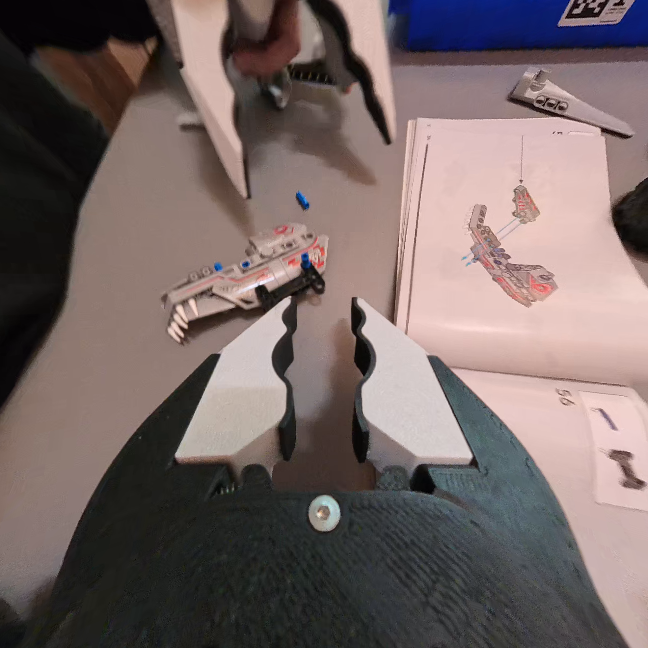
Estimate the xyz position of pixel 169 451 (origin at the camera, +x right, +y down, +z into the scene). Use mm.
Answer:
(-36, 30, 63)

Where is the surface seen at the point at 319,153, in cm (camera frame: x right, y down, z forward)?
(-0.4, -14.0, 22.4)

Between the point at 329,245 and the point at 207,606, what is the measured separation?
0.621 feet

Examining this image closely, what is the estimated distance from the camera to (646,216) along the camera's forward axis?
0.156m

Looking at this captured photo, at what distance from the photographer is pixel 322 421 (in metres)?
0.166

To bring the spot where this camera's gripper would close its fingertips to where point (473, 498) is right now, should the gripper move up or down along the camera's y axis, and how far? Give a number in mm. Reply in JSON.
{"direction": "down", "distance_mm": 50}

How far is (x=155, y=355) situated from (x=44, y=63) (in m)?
0.802

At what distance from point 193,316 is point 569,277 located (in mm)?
225

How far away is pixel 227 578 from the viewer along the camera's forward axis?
4.2cm

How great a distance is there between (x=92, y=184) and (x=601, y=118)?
0.414 metres

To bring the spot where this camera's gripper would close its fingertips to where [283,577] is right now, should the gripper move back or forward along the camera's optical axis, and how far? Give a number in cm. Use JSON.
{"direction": "back", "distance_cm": 11.0}

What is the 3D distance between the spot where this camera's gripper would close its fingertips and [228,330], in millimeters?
80

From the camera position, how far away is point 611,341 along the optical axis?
0.135 metres

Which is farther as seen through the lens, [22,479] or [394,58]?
[394,58]

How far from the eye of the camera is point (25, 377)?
0.659 ft

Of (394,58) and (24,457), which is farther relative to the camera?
(394,58)

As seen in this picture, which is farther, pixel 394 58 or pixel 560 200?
pixel 394 58

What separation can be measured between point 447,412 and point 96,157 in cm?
35.0

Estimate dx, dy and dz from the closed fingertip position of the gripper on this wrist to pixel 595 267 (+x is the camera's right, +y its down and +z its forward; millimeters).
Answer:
(159, -19, 7)

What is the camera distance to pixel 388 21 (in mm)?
255

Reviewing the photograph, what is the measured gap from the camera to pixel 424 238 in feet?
0.608

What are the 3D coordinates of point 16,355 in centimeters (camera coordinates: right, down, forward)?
(-22.6, 2.3, 19.9)

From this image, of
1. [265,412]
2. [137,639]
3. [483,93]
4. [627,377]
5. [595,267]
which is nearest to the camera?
[137,639]

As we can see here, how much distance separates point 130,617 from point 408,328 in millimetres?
146

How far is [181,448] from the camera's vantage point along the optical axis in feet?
0.211

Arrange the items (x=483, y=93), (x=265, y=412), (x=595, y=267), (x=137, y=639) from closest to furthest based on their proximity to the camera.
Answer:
1. (x=137, y=639)
2. (x=265, y=412)
3. (x=595, y=267)
4. (x=483, y=93)

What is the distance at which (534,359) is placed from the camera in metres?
0.145
